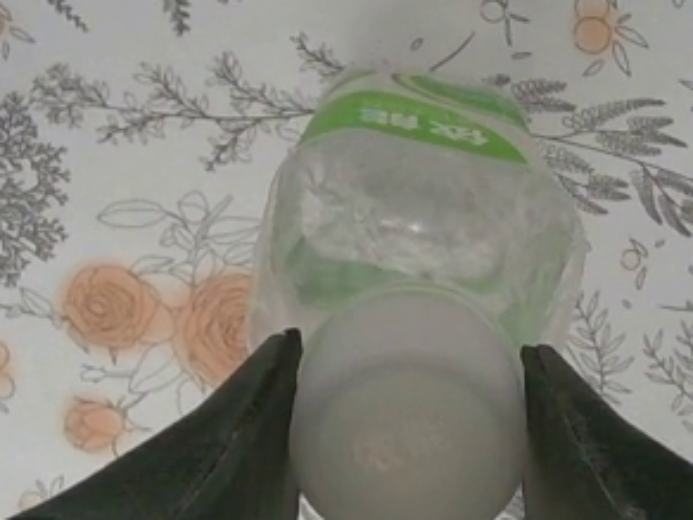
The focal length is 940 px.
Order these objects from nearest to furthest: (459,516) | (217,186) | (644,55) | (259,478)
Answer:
(259,478) < (459,516) < (644,55) < (217,186)

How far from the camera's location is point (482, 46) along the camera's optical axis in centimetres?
26.6

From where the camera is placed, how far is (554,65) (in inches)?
10.43

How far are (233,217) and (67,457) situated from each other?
9.7cm

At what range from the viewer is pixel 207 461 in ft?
0.309

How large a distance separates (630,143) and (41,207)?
0.177 m

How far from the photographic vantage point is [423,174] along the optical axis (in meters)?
0.178

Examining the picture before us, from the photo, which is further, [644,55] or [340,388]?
[644,55]

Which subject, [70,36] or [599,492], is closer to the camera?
[599,492]

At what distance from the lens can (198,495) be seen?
0.280 feet

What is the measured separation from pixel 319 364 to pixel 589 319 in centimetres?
16.5

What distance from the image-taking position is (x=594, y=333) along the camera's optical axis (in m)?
0.282

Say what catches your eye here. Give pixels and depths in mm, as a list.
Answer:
- white cap (409,433): 129 mm
- green bottle (416,207): 174 mm

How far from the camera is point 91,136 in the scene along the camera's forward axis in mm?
283

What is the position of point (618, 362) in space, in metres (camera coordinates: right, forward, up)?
(0.084, 0.283, -0.031)

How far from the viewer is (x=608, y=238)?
275 mm

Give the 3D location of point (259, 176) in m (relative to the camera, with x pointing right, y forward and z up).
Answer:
(-0.025, 0.281, 0.025)

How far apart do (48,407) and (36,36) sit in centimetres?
11.5
